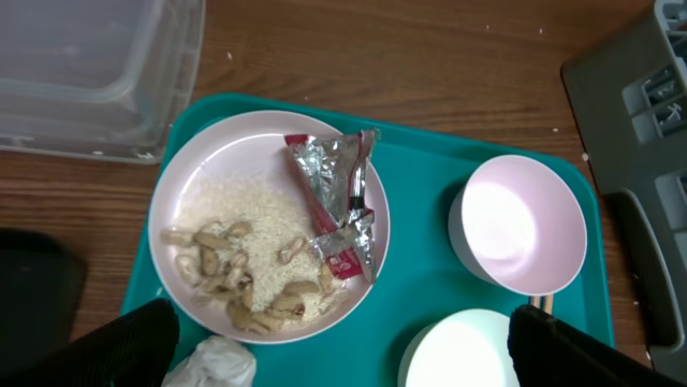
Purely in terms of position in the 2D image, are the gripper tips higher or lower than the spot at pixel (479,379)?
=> Higher.
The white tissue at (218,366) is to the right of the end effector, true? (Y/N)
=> N.
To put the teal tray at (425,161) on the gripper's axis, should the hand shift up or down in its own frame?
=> Down.
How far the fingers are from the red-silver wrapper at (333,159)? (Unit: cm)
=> 19.3 cm.
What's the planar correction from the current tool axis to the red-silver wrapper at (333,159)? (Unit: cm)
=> Left 0.9 cm, down 2.5 cm.
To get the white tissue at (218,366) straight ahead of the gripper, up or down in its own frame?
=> Down.
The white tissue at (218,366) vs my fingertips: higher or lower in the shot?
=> Lower.
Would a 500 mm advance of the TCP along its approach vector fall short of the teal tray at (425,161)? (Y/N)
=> N.
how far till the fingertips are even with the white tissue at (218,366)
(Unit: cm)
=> 7.8 cm.
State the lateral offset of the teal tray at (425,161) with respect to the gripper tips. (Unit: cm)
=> Right 7.9 cm.
